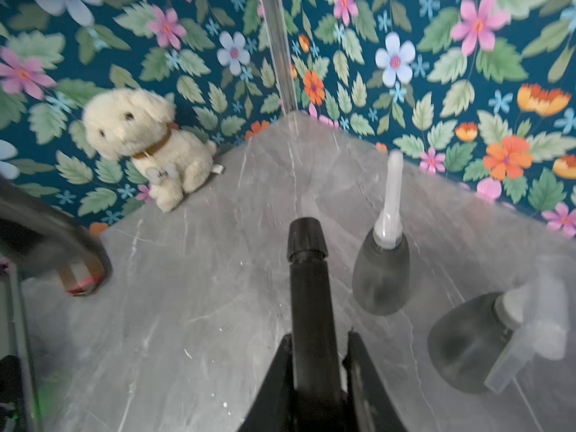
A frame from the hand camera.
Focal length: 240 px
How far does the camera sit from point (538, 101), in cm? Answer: 31.9 centimetres.
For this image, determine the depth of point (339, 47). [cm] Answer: Maybe 53.7 centimetres.
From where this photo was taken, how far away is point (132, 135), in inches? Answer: Looks like 18.5 inches.
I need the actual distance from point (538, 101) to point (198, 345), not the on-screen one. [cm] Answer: About 60.9 centimetres, straight-line.
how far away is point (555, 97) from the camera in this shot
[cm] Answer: Estimated at 30.2 centimetres.
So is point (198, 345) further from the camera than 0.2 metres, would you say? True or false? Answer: True
